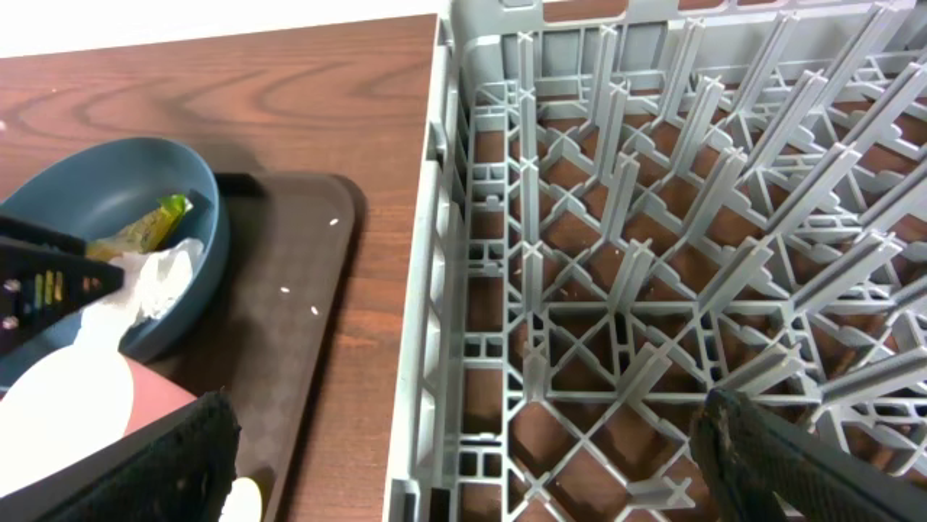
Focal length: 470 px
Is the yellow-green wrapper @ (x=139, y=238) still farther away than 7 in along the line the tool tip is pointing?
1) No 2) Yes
2
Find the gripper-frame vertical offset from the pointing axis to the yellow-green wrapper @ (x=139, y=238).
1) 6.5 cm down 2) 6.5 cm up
1
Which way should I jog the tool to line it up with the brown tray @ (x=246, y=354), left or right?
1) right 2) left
2
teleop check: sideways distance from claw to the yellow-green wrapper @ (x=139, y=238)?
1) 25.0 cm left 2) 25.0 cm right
1
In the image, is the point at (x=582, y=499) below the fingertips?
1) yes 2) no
1
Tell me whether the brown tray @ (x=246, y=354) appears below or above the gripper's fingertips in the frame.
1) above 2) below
1
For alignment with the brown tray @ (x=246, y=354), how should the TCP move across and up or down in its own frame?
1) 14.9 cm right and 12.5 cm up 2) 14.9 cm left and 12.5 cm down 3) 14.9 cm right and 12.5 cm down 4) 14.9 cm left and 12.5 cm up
2
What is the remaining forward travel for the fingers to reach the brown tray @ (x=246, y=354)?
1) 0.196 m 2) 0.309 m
1
